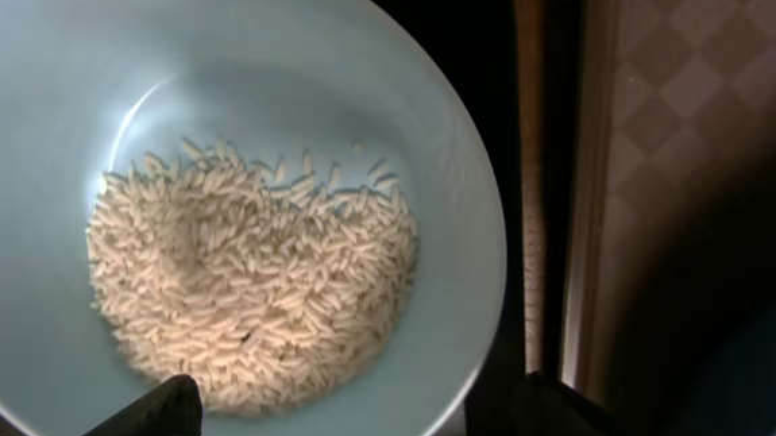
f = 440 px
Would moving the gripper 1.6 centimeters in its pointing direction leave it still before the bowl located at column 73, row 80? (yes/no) Yes.
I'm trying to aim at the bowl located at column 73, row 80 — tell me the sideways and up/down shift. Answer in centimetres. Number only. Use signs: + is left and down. 6.5, -6.2
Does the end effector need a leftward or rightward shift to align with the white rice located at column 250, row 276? left
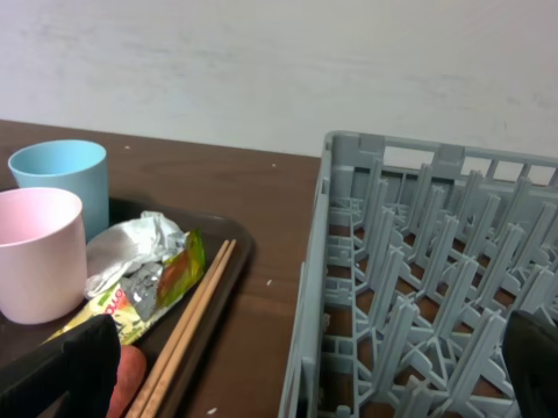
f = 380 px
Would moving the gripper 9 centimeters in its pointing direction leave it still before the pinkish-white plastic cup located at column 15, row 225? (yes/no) Yes.
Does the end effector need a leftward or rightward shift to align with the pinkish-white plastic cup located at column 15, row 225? left
